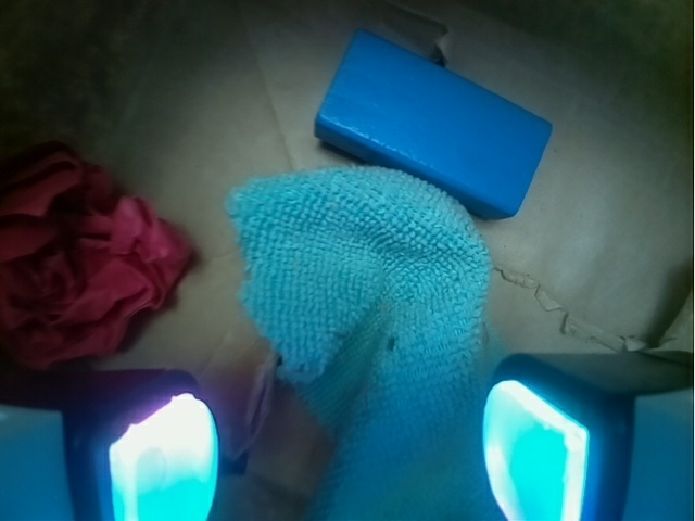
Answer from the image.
What's the depth of the bright blue rigid block at (434, 121) in this frame? Use a full sentence.

Relative to the camera, the bright blue rigid block at (434, 121) sits at a depth of 9.7 cm.

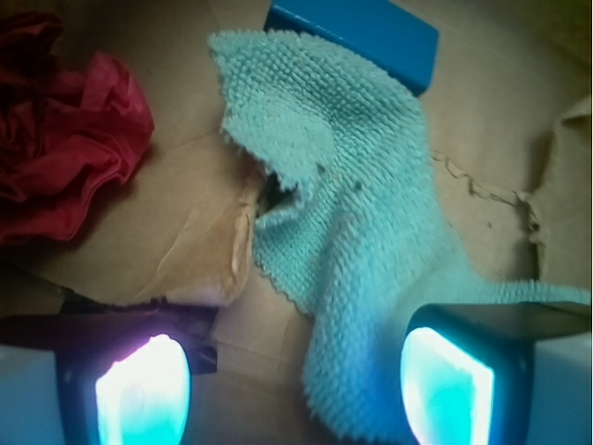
What's the depth of the surface at (110, 224) in this frame? Use a full sentence.

Relative to the camera, the surface at (110, 224) sits at a depth of 10.5 cm.

